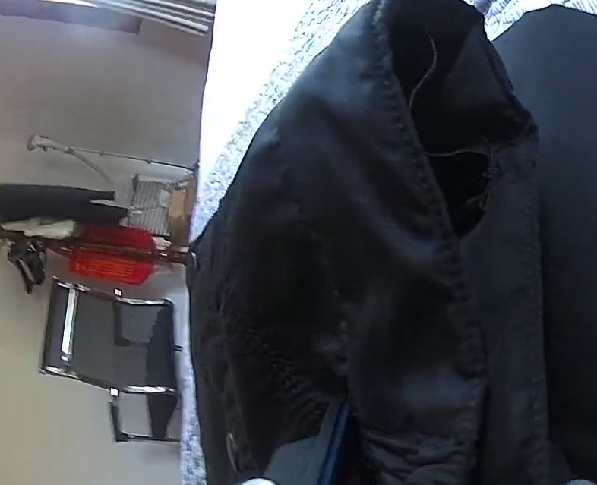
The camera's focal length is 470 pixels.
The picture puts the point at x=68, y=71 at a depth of 222.0 cm.
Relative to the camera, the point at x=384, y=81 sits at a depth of 9.3 cm.
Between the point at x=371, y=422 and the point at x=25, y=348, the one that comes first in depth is the point at x=371, y=422.
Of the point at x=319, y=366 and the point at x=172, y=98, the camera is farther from the point at x=172, y=98.
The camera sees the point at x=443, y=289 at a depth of 8.5 cm.
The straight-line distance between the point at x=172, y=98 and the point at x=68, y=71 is 63.6 cm.
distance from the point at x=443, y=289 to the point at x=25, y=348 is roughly 255.0 cm
